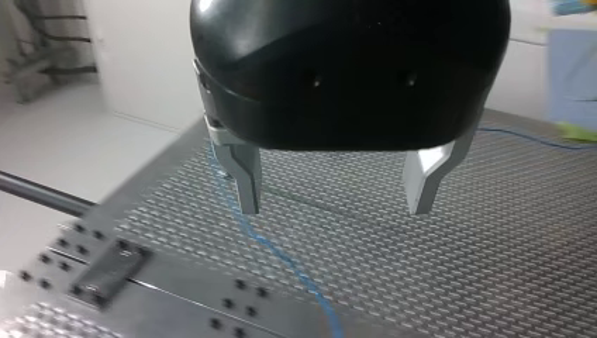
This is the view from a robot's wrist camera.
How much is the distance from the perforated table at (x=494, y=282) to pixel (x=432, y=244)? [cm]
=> About 9.4 cm.
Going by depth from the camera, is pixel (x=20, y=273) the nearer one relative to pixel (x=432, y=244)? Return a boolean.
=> True
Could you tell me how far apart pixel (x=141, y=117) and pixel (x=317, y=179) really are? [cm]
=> About 153.9 cm.
